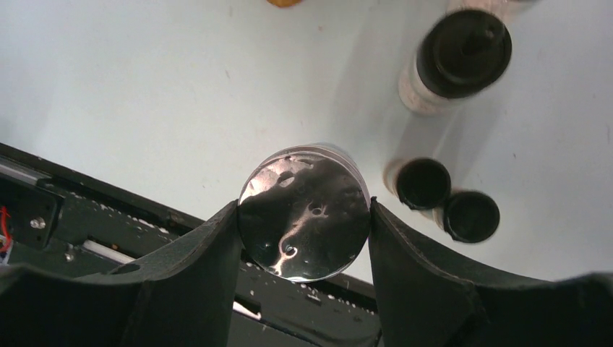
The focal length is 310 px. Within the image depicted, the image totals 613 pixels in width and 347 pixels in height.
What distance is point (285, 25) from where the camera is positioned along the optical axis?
1.132 ft

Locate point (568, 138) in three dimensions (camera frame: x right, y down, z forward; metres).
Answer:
(0.269, -0.036, 0.319)

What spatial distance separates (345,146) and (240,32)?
0.176 meters

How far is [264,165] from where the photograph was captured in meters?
0.131

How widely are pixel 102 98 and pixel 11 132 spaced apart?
13.2 cm

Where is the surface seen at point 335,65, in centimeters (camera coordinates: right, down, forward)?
(2.9, -11.8, 34.1)

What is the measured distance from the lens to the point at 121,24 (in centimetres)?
36.6

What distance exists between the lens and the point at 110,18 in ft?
1.203

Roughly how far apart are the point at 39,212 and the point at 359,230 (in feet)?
1.406

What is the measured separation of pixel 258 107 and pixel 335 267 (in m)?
0.259

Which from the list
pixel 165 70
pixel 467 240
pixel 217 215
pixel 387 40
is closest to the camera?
pixel 217 215

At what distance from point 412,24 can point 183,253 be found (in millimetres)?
338

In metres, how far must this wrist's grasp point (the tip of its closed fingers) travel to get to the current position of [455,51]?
0.165

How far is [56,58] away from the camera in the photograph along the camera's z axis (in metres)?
0.377

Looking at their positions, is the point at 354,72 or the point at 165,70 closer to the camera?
the point at 354,72

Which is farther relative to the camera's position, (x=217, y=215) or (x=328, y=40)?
(x=328, y=40)

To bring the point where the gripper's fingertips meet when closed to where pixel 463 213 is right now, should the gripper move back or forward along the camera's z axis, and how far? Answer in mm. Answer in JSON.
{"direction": "forward", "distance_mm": 83}

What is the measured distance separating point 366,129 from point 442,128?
0.080 m

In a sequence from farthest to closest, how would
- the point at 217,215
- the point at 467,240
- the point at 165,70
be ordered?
1. the point at 165,70
2. the point at 467,240
3. the point at 217,215

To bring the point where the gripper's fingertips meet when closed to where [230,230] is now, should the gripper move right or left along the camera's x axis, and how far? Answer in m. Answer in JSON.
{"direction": "left", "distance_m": 0.027}

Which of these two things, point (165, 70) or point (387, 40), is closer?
point (387, 40)

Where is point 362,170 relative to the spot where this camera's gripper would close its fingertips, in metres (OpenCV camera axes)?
(0.060, -0.020, 0.194)

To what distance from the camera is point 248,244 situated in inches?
5.16

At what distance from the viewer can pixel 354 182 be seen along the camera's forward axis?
12.9 cm

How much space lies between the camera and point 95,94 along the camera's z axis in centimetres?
37.3

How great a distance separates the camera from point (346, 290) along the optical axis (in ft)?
1.159

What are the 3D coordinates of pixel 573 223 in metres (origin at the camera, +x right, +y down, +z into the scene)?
(0.277, 0.052, 0.322)
